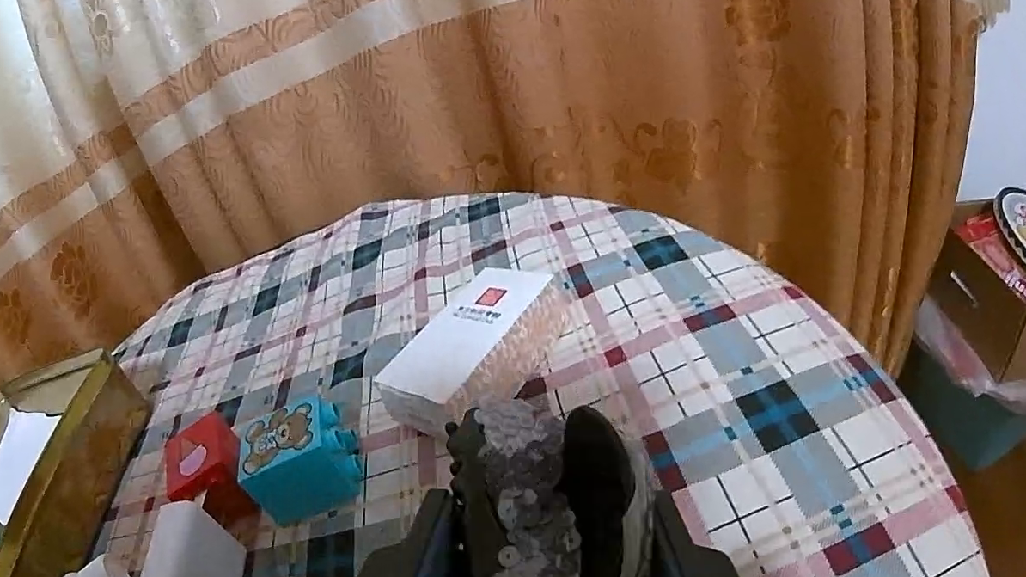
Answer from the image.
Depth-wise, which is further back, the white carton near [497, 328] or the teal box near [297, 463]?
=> white carton
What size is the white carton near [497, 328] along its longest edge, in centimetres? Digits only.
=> 8.3
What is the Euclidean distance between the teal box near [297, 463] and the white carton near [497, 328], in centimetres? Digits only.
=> 9.1
